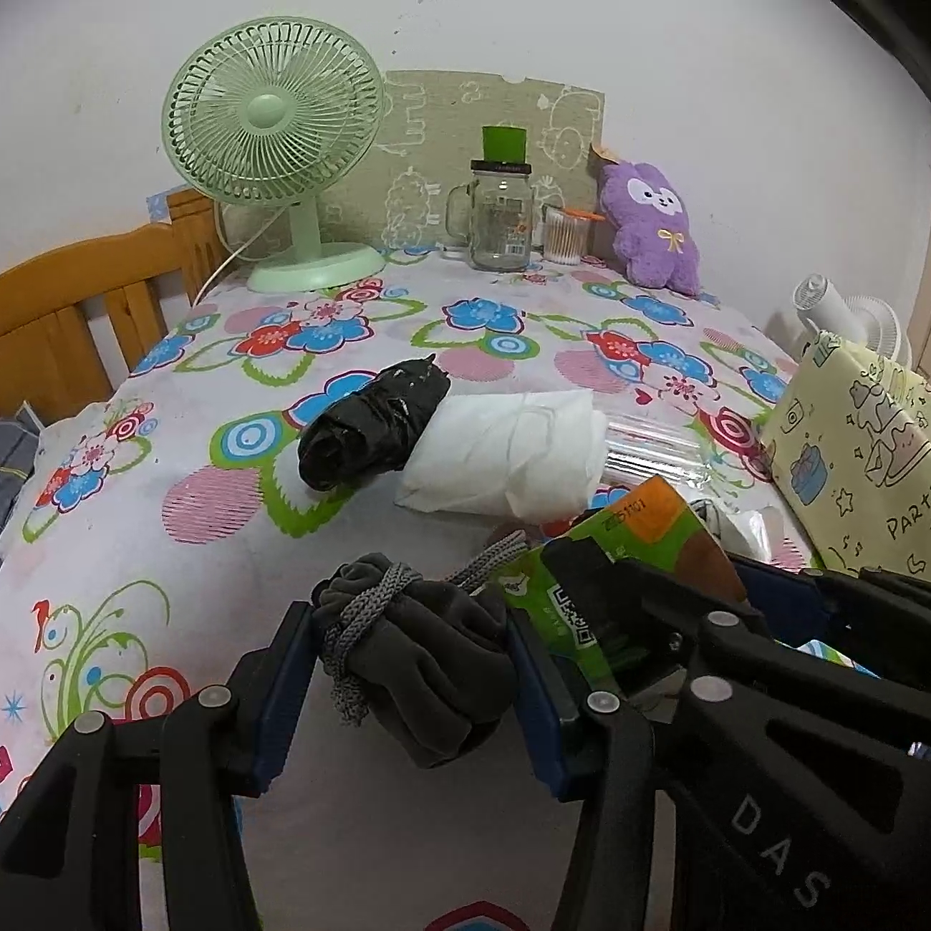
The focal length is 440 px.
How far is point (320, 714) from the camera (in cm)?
13.6
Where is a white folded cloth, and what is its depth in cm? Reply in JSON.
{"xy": [509, 459], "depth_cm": 16.9}
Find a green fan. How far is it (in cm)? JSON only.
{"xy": [273, 137], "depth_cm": 28.2}
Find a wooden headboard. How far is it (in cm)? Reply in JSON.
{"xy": [44, 330], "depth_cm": 54.5}
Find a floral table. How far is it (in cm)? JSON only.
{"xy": [230, 516], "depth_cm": 20.2}
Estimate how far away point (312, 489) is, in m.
0.21
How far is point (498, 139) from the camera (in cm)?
36.3
